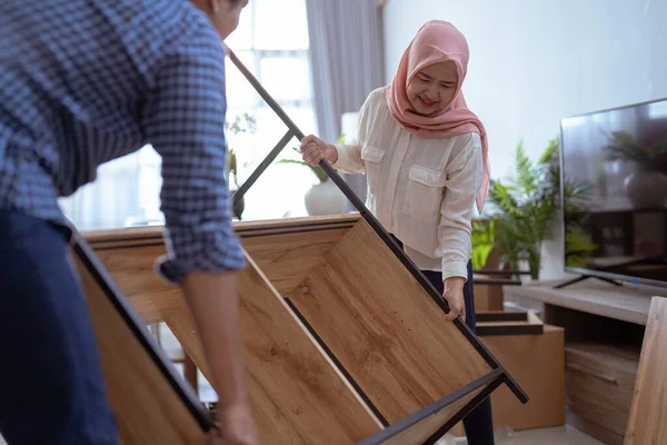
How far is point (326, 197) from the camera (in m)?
2.398
